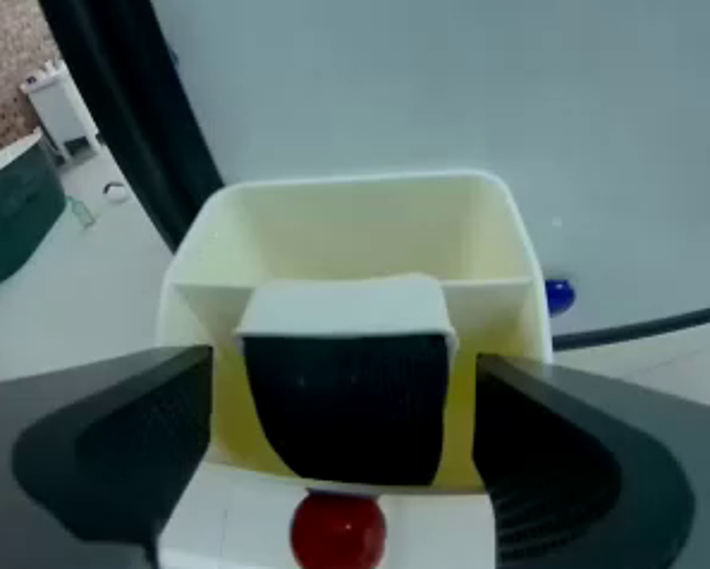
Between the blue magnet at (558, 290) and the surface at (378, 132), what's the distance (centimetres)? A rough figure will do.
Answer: 13 centimetres.
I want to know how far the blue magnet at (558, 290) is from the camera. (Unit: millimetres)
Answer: 185 millimetres.
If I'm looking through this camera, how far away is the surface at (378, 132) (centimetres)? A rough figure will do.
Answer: 12 centimetres.
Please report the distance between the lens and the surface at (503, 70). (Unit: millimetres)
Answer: 97 millimetres.
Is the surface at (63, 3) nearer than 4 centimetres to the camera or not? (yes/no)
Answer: No.
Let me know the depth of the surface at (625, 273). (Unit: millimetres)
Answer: 171 millimetres.
